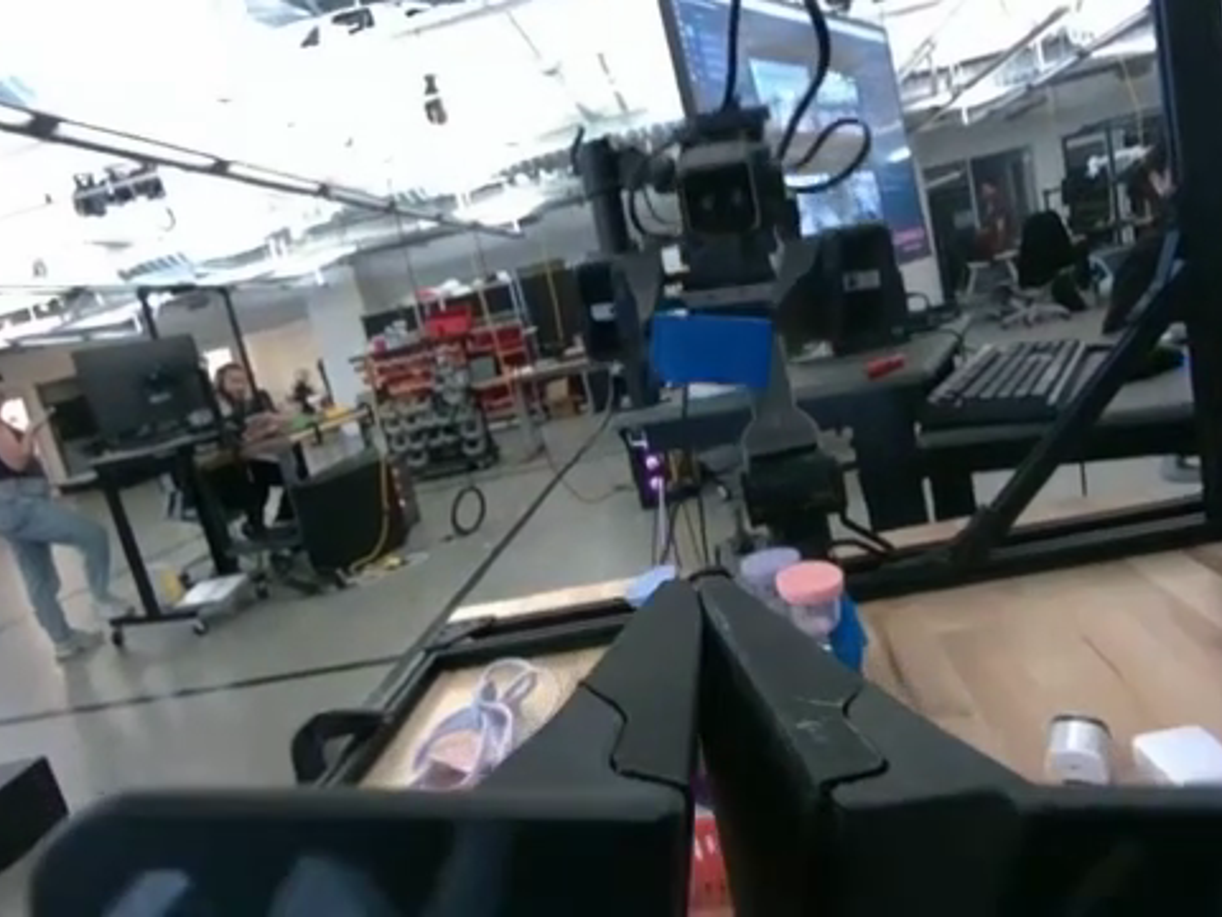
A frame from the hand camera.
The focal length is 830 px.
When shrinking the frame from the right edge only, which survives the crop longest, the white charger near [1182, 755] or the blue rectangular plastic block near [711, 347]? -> The blue rectangular plastic block.
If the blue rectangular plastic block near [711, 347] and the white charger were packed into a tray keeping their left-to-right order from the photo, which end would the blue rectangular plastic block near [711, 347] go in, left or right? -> Left.
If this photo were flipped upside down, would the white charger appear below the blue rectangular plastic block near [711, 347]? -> No.
